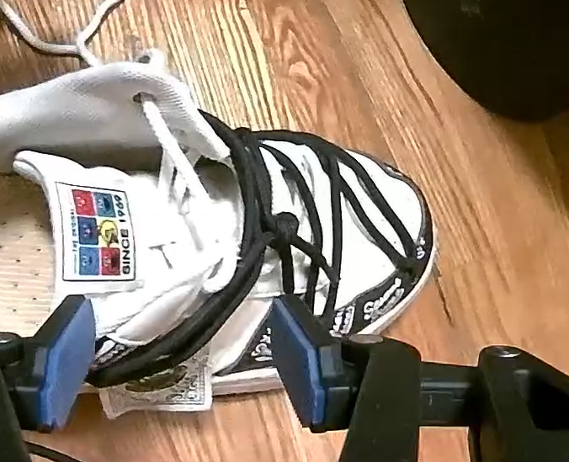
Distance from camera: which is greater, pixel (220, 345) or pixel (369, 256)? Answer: Of pixel (220, 345) and pixel (369, 256), the camera is farther from pixel (369, 256).
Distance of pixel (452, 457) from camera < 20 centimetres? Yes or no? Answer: no
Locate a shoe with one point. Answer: (98, 236)
